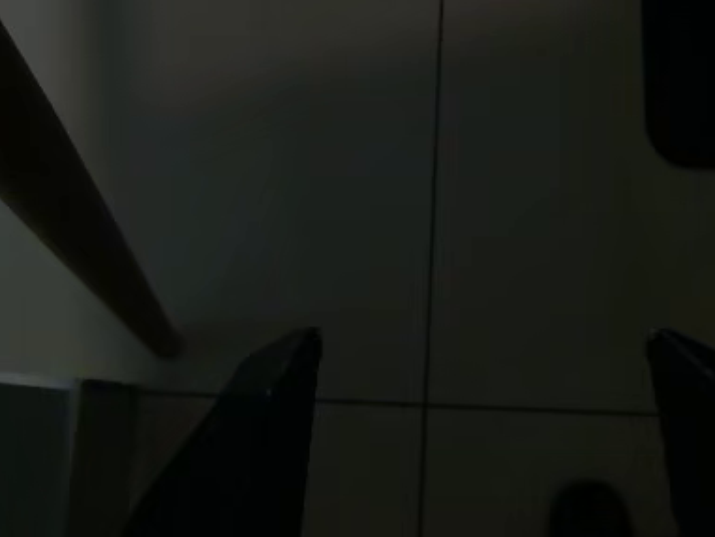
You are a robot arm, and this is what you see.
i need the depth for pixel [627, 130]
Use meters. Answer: 0.75
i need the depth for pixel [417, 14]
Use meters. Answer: 0.82
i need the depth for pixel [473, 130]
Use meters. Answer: 0.78
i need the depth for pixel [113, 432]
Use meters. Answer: 0.73
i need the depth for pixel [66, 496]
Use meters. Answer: 0.66
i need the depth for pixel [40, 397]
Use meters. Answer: 0.65
